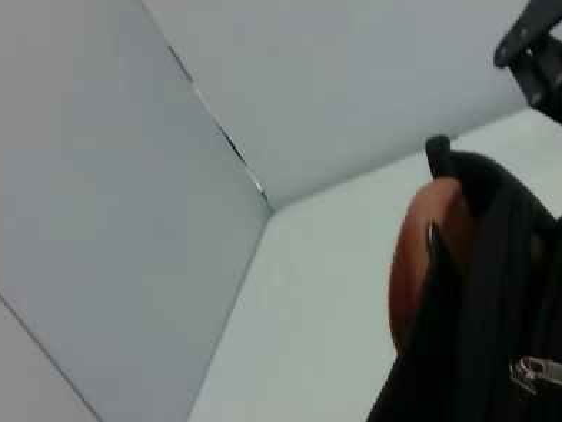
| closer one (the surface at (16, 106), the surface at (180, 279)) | The surface at (16, 106) |
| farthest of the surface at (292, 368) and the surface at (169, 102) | The surface at (169, 102) |
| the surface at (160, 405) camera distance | 66.2 cm |
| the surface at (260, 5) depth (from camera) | 85.8 cm |
